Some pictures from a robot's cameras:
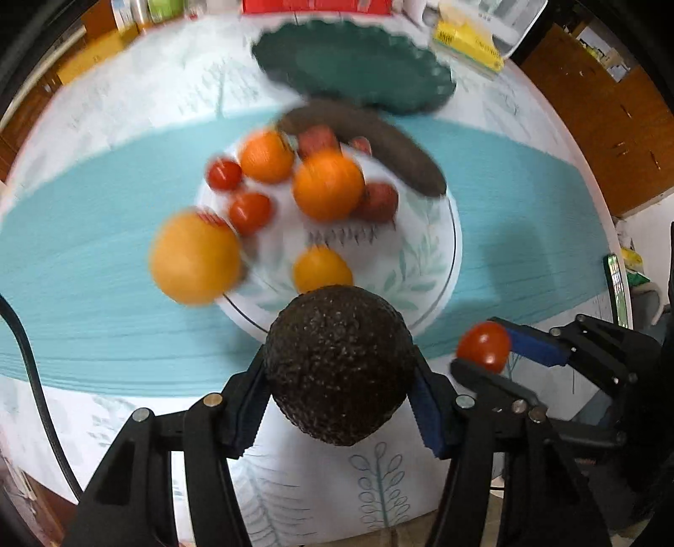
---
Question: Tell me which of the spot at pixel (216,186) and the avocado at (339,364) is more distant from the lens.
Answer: the spot at pixel (216,186)

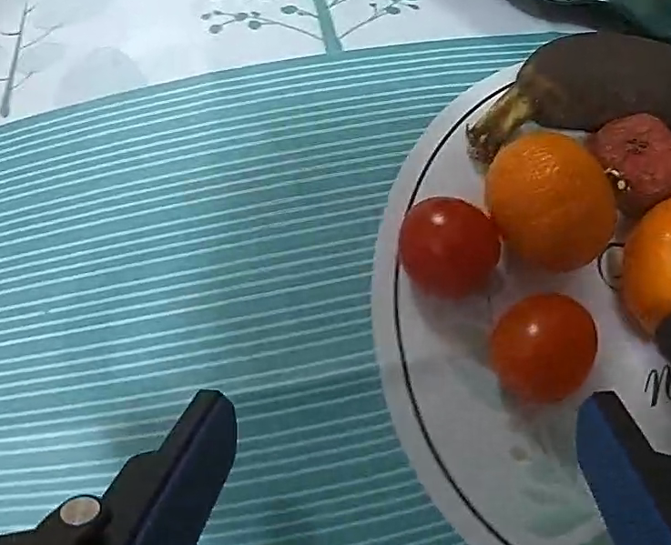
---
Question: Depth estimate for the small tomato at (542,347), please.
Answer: approx. 0.130 metres

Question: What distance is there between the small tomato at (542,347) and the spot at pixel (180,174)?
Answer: approx. 0.119 metres

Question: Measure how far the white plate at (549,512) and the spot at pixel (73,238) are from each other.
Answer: approx. 0.163 metres

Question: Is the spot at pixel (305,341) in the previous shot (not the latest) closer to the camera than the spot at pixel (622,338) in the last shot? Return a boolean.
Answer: true

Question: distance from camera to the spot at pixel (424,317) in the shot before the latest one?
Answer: approx. 0.173 metres

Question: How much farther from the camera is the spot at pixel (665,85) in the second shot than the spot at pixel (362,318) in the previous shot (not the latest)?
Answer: 0.062 metres

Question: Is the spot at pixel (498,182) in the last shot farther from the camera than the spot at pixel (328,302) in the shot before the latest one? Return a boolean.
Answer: true

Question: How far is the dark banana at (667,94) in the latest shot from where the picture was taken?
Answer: approx. 0.153 metres

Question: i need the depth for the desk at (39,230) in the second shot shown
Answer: approx. 0.165 metres

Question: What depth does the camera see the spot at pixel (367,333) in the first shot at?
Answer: approx. 0.088 metres

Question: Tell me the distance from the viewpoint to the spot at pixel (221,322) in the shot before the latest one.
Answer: approx. 0.151 metres

